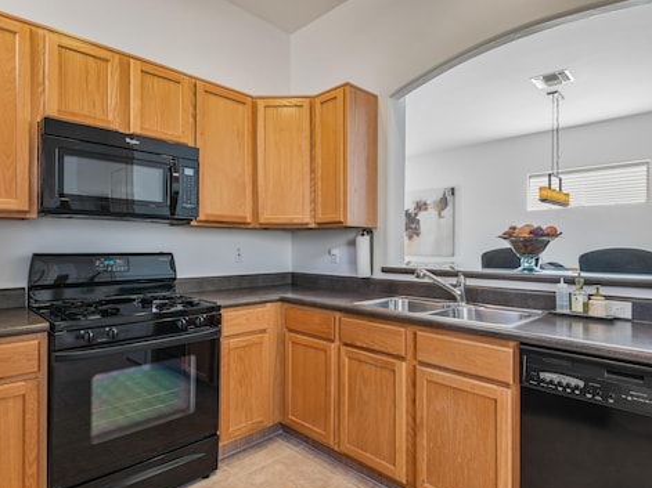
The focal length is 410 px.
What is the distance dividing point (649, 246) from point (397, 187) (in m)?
3.89

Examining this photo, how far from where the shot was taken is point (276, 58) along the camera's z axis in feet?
11.5

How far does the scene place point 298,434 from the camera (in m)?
2.65

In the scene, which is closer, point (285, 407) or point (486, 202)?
point (285, 407)

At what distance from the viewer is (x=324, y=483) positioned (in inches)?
86.4

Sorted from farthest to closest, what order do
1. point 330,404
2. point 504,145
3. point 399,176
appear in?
point 504,145, point 399,176, point 330,404

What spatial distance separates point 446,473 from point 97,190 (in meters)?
2.18

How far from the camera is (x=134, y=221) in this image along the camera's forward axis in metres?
2.56

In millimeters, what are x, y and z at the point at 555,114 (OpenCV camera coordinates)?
(2746, -1557, 4933)

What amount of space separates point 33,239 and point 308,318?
5.20ft

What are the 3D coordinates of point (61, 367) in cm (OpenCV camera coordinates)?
(-112, 52, 170)

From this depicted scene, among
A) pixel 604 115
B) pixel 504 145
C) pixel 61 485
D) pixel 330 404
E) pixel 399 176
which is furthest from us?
pixel 504 145

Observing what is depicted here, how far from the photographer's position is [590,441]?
1456mm

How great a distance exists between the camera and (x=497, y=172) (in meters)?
6.16

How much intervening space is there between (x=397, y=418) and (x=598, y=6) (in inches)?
87.6

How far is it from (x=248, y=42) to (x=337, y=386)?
8.87 ft

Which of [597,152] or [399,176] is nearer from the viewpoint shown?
[399,176]

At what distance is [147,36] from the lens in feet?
8.81

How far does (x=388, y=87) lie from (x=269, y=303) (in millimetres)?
1715

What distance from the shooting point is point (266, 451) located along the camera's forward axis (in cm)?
252

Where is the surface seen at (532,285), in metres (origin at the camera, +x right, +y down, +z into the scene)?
(1.11, 0.22, 2.21)

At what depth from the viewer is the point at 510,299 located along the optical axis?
2.24 metres

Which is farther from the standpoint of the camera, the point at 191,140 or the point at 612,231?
the point at 612,231
